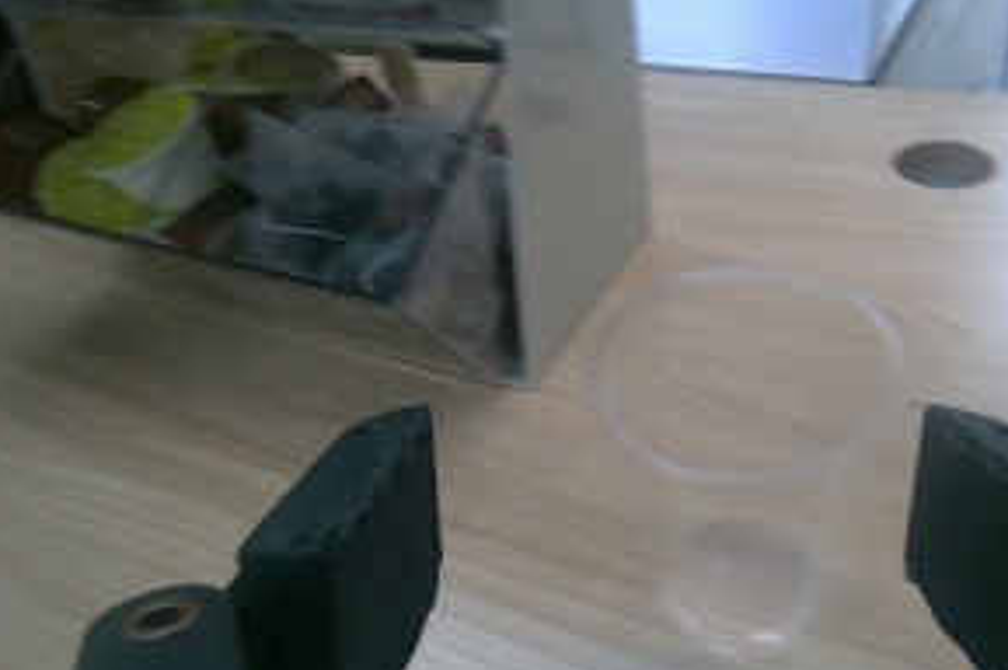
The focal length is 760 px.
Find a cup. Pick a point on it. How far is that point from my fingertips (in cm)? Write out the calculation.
Where the fingertips would meet: at (669, 455), depth ≈ 11.2 cm
Cup: at (751, 361), depth ≈ 20.1 cm
Forward = object depth - fingertip depth = 20.1 - 11.2 = 8.9 cm
Right of the fingertips ≈ 2.9 cm
Down from the fingertips ≈ -2.0 cm
Total distance = sqrt(forward^2 + right^2 + down^2) = sqrt(8.9^2 + 2.9^2 + (-2.0)^2) = 9.6 cm
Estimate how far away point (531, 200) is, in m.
0.272
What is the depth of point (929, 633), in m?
0.218
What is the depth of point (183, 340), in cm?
35.8
